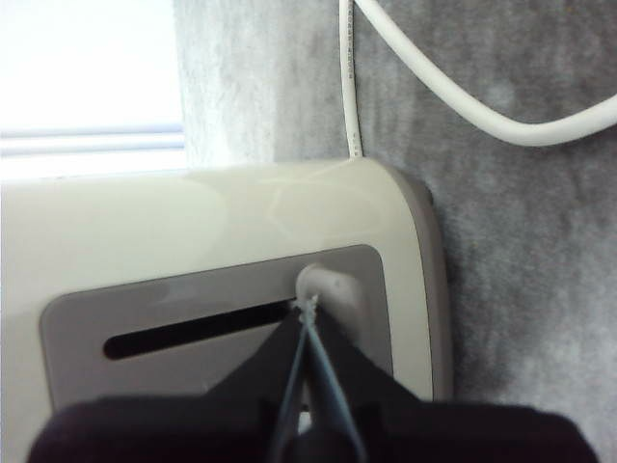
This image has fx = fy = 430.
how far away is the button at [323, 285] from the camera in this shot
15.6 cm
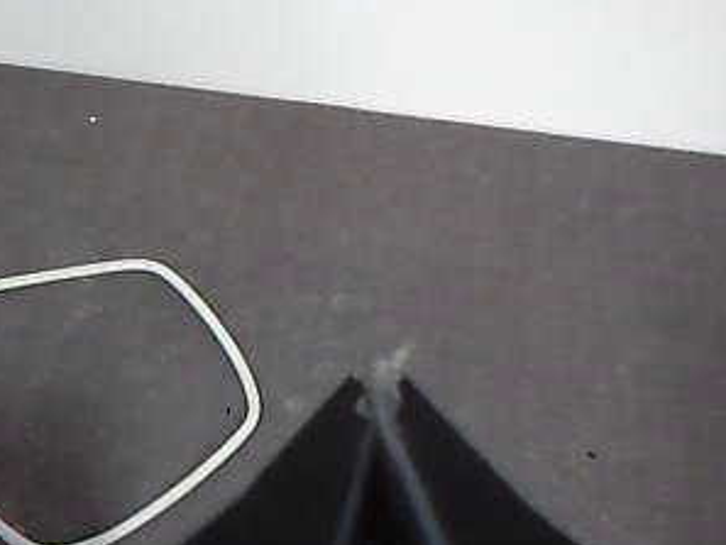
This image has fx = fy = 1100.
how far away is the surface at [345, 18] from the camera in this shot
80.8 cm
